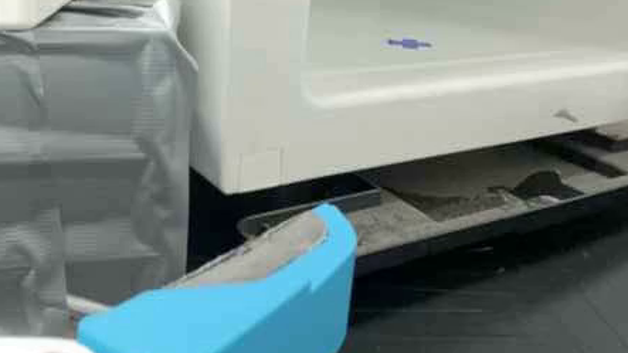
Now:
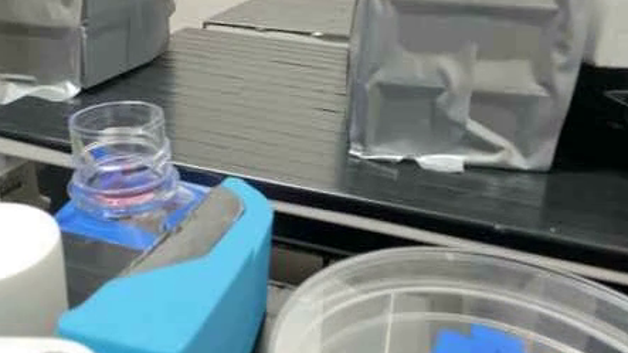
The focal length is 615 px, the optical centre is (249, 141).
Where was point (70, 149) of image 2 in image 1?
out of view
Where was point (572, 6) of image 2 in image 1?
[163, 152]
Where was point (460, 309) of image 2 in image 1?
out of view
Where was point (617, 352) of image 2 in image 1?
out of view
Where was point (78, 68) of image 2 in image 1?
out of view
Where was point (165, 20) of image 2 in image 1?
out of view
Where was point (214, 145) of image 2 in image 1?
out of view
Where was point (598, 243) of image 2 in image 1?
out of view
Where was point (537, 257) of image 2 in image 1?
out of view
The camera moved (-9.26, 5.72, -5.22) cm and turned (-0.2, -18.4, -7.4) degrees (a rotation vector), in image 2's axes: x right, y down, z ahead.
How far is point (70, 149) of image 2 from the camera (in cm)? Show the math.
Match in image 1: out of view, so can't triangulate
Depth by eye: about 28.6 cm
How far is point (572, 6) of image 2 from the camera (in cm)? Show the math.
Match in image 1: (163, 152)
Lens distortion: small
Corrected for the turn = (163, 152) rotated by (0.2, 18.4, 7.4) degrees = (361, 152)
Disparity in x = 361 - 572 = -211 px
Pixels from centre = 361 - 249 = 112 px
Depth = (focal length * move right - pixels from centre * move ahead) / disparity = (615 * (-9.26) - 112 * (-5.22)) / (-211) = (-5694.9 - (-584.64)) / (-211) = -5110.26 / (-211) = 24.2 cm
